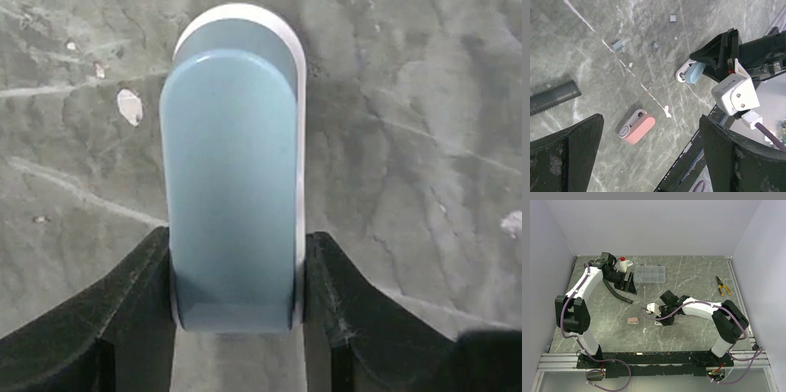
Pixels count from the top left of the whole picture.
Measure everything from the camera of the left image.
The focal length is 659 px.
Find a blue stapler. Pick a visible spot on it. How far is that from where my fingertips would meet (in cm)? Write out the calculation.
Where the fingertips would meet: pixel (243, 248), depth ~ 14.9 cm
Blue stapler: pixel (229, 161), depth ~ 10.5 cm
Ahead = object depth - fingertip depth = 10.5 - 14.9 = -4.4 cm
Right of the fingertips ~ -0.1 cm
Down from the fingertips ~ -1.9 cm
Straight-line distance = sqrt(ahead**2 + right**2 + down**2) = sqrt((-4.4)**2 + (-0.1)**2 + (-1.9)**2) = 4.8 cm
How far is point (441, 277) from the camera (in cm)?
16.3
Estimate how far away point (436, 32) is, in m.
0.142
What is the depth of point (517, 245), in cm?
16.0
